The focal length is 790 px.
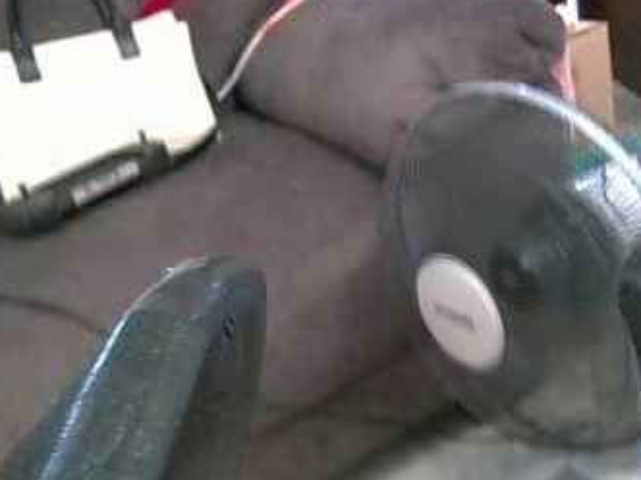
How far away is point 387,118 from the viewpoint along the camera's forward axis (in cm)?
80.2

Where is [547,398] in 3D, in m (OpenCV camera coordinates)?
(0.193, 0.135, 0.649)

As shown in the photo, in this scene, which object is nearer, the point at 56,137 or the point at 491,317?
the point at 491,317

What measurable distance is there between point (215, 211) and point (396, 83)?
0.23 metres

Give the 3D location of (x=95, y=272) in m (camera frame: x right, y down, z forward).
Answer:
(-0.225, 0.033, 0.803)

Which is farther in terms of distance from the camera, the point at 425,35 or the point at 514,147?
the point at 425,35

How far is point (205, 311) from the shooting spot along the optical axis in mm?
79

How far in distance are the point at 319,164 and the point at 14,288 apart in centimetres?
33.8

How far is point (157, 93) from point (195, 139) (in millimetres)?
76

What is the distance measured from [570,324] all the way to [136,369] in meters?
0.58

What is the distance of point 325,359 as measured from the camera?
82.2 cm

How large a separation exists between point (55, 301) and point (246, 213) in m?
0.21

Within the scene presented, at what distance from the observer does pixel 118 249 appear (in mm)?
824

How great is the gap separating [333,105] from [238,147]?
143mm

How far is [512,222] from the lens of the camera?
0.61 metres

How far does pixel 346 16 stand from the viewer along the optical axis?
950 millimetres

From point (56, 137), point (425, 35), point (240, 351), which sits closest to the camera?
point (240, 351)

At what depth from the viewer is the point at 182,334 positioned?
0.242 feet

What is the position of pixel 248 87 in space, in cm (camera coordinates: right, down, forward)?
(-10.2, -21.6, 111.4)

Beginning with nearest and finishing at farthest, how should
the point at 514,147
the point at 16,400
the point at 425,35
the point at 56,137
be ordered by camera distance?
the point at 514,147
the point at 16,400
the point at 425,35
the point at 56,137

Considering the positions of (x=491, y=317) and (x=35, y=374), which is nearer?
(x=491, y=317)

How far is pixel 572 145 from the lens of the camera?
0.56 m

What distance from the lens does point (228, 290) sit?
86 millimetres
